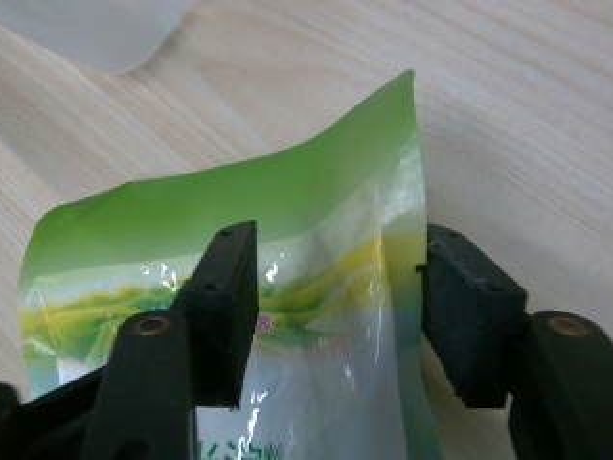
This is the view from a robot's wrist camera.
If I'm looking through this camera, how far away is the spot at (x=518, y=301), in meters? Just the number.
0.069

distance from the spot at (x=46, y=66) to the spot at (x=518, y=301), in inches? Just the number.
7.8

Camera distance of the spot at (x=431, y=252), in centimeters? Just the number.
8.7

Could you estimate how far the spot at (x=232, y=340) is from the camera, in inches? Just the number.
2.8

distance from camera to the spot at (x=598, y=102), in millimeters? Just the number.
123

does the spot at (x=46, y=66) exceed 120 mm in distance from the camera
yes

